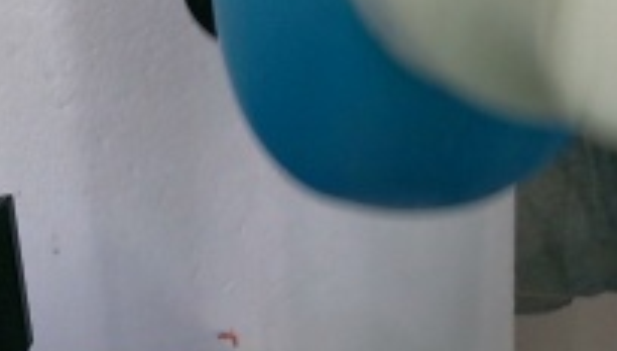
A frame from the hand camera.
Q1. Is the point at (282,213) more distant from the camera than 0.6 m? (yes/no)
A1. No.

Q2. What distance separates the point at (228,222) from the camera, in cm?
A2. 31.1 cm or so.

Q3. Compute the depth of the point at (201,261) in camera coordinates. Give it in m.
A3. I'd say 0.313 m.

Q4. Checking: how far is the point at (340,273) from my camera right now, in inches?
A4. It's about 12.7 in away.

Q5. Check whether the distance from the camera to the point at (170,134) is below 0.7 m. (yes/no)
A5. Yes.

